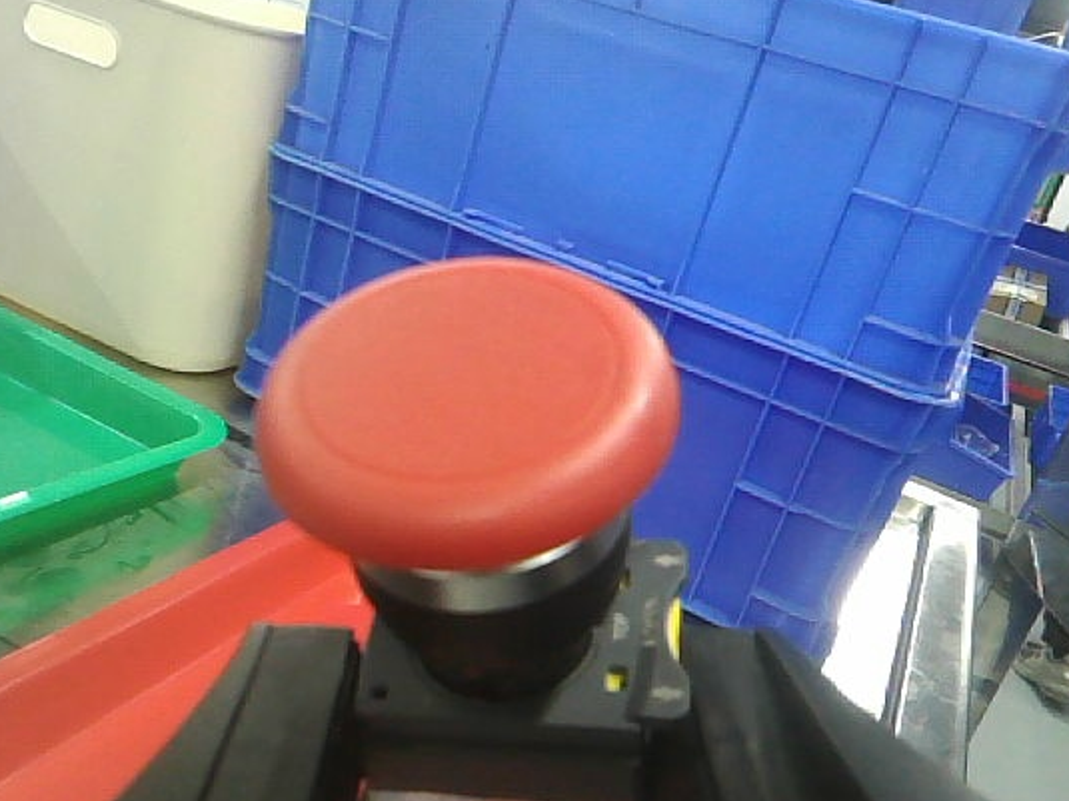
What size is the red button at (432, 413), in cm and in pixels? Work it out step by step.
True size ~ 3.7 cm
Edge pixels: (258, 413), (678, 413)
Apparent size = 678 - 258 = 420 px
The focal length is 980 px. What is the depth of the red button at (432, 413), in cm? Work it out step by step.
Distance from the camera = focal length * true size / apparent size = 980 * 3.7 / 420 = 8.6 cm
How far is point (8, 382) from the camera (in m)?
0.59
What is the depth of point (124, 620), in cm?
37.5
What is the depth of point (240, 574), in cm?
43.0
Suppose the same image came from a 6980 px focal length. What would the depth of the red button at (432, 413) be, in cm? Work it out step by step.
Distance from the camera = focal length * true size / apparent size = 6980 * 3.7 / 420 = 61.5 cm
